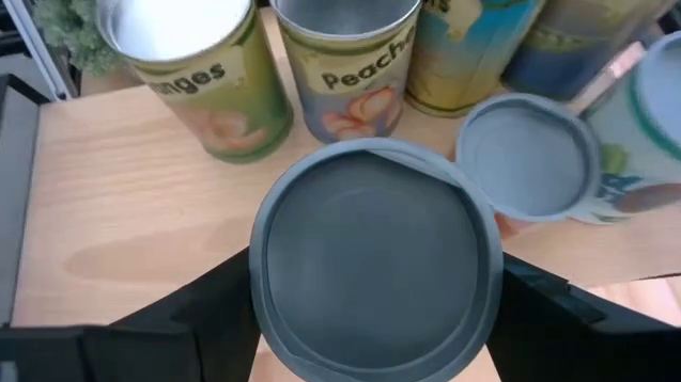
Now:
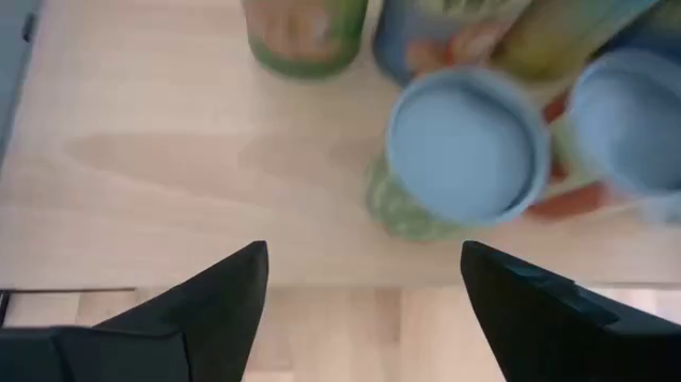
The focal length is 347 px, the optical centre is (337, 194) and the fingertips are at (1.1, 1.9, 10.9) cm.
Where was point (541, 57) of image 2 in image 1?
[444, 99]
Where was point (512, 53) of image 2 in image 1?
[421, 97]
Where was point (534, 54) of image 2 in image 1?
[437, 98]
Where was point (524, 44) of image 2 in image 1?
[427, 89]
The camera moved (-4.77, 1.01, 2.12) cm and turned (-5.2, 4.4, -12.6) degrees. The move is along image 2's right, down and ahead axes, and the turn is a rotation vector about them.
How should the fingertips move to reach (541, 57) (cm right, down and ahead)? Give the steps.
Same point in image 1: (444, 99)
Lens distortion: small
Without the rotation = (444, 99) rotated by (5.2, -4.4, 12.6) degrees = (439, 90)
Disparity in x = 439 − 541 = -102 px
Pixels from centre = 439 − 337 = 102 px
Depth = (focal length × move right − pixels from centre × move ahead) ÷ disparity = (347 × (-4.77) − 102 × 2.12) ÷ (-102) = (-1655.19 − 216.24) ÷ (-102) = -1871.43 ÷ (-102) = 18.3 cm
Right of the camera ≈ 10.8 cm
Down from the camera ≈ -7.4 cm
Offset = (right, down, depth) − fingertips = (10.8, -7.4, 18.3) − (1.1, 1.9, 10.9) = (9.7, -9.3, 7.4) cm
Would the fingertips close on that exact spot? no
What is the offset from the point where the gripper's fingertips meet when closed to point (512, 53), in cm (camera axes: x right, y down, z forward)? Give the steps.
Same point in image 1: (421, 97)
Lens distortion: small
Without the rotation = (421, 97) rotated by (5.2, -4.4, 12.6) degrees = (418, 83)
Disparity in x = 418 − 512 = -94 px
Pixels from centre = 418 − 337 = 81 px
Depth = (focal length × move right − pixels from centre × move ahead) ÷ disparity = (347 × (-4.77) − 81 × 2.12) ÷ (-94) = (-1655.19 − 171.72) ÷ (-94) = -1826.91 ÷ (-94) = 19.4 cm
Right of the camera = (x − centre x) × depth ÷ focal length = (512 − 337) × 19.4 ÷ 347 = 9.8 cm
Down from the camera = (y − centre y) × depth ÷ focal length = (53 − 194) × 19.4 ÷ 347 = -7.9 cm
Offset = (right, down, depth) − fingertips = (9.8, -7.9, 19.4) − (1.1, 1.9, 10.9) = (8.7, -9.8, 8.5) cm
Would the fingertips close on that exact spot? no
